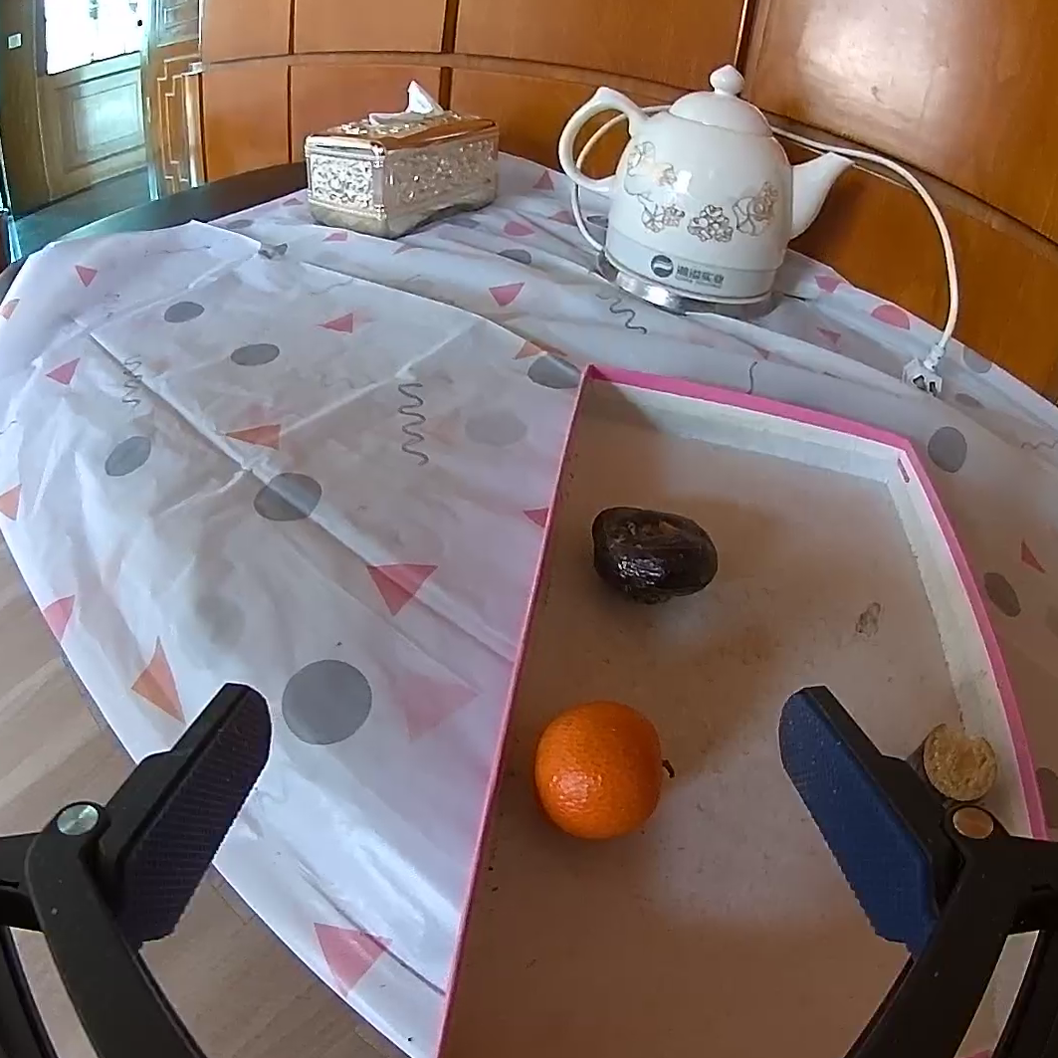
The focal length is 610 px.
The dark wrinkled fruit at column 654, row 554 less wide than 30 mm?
No
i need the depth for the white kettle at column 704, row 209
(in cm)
That's 39 cm.
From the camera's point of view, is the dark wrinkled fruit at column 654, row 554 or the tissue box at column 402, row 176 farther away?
The tissue box is further.
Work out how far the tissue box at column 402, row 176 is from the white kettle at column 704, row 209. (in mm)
About 267 mm.
